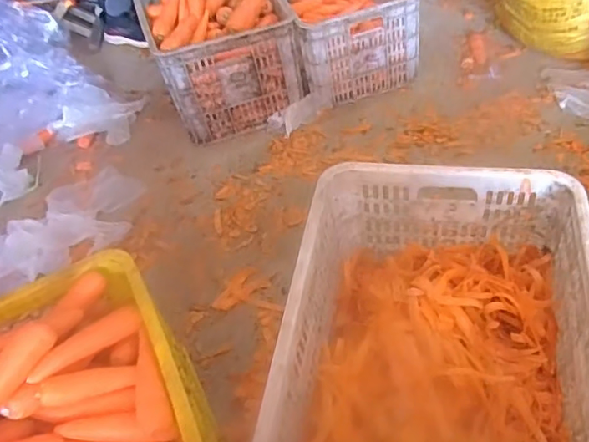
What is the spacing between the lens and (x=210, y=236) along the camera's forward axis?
1277 mm

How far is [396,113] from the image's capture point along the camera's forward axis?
150.0 cm

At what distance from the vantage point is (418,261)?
0.947 metres

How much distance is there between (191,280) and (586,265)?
2.637 ft

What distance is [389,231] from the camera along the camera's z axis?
97.6 centimetres

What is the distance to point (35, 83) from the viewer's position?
1764 millimetres

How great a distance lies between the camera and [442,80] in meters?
1.578

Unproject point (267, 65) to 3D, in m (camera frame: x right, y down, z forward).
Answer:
(-0.065, -0.424, 1.429)

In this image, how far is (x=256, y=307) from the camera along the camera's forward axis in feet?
3.663

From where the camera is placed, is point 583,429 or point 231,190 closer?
point 583,429

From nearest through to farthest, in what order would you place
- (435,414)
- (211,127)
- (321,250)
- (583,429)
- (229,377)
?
(583,429), (435,414), (321,250), (229,377), (211,127)

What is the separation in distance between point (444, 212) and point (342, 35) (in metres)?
0.734

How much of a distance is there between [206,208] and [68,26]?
116.4cm

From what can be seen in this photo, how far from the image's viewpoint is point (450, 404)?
0.743 meters

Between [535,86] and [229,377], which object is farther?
[535,86]

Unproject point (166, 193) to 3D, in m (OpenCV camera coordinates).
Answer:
(-0.324, -0.073, 1.423)

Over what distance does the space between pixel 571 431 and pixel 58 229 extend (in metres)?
1.173

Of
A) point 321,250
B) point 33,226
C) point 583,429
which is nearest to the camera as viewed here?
point 583,429

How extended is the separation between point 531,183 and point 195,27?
40.92 inches

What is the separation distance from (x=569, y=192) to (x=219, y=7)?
1.134 m

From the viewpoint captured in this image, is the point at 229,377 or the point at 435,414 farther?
the point at 229,377

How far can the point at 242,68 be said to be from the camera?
141.4 centimetres

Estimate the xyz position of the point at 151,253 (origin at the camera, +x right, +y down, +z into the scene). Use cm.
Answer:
(-31.8, 7.5, 125.2)
